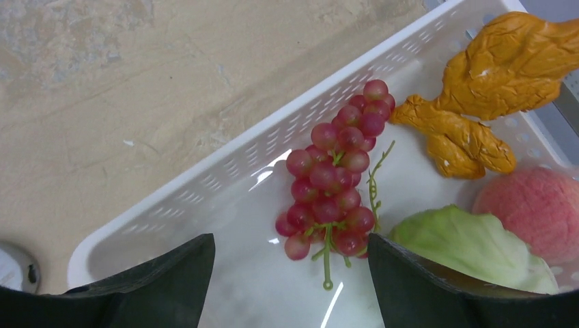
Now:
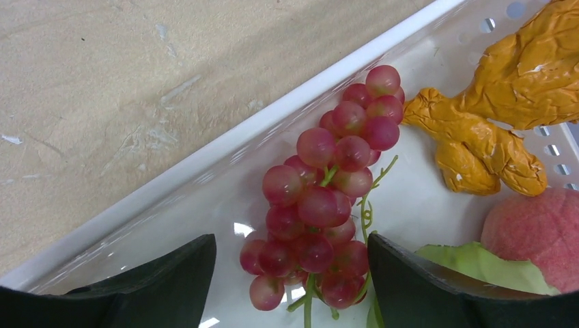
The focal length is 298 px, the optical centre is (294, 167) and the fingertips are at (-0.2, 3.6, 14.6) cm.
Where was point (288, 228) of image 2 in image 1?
[306, 193]
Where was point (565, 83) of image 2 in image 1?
[505, 81]
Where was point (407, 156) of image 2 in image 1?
[404, 149]
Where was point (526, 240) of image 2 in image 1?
[499, 206]
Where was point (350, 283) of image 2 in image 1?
[357, 237]
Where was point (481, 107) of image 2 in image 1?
[452, 105]
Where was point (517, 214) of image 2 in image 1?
[494, 189]
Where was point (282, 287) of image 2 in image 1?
[307, 240]
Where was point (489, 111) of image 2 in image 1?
[458, 108]
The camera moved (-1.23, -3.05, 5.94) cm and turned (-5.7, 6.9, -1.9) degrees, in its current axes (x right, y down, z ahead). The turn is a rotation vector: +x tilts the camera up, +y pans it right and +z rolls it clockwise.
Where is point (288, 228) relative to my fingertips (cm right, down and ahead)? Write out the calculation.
Match in image 1: (306, 193)
Lens distortion: small
Without the rotation = (306, 193) rotated by (5.7, -6.9, 1.9) degrees = (270, 163)
Parallax in y = 163 − 228 = -65 px
Pixels from centre = 163 − 167 = -4 px
Depth = (focal length × move down − pixels from centre × move ahead) ÷ parallax = (298 × (-3.05) − (-4) × 5.94) ÷ (-65) = (-908.9 − (-23.76)) ÷ (-65) = -885.14 ÷ (-65) = 13.6 cm
Right of the camera = (x − centre x) × depth ÷ focal length = (288 − 294) × 13.6 ÷ 298 = -0.3 cm
Down from the camera = (y − centre y) × depth ÷ focal length = (228 − 167) × 13.6 ÷ 298 = 2.8 cm
From the fingertips = (right, down, depth) − fingertips = (-0.3, 2.8, 13.6) − (-0.2, 3.6, 14.6) = (-0.1, -0.8, -1.0) cm
Between the fingers? maybe
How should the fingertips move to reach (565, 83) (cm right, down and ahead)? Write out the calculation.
Match in image 1: (505, 81)
Lens distortion: small
Without the rotation = (505, 81) rotated by (5.7, -6.9, 1.9) degrees = (464, 62)
Parallax in x = 464 − 565 = -101 px
Pixels from centre = 464 − 294 = 170 px
Depth = (focal length × move right − pixels from centre × move ahead) ÷ parallax = (298 × (-1.23) − 170 × 5.94) ÷ (-101) = (-366.54 − 1009.8) ÷ (-101) = -1376.34 ÷ (-101) = 13.6 cm
Right of the camera ≈ 12.5 cm
Down from the camera ≈ -4.0 cm
From the fingertips = (right, down, depth) − fingertips = (12.5, -4.0, 13.6) − (-0.2, 3.6, 14.6) = (12.7, -7.6, -1.0) cm
Between the fingers? no
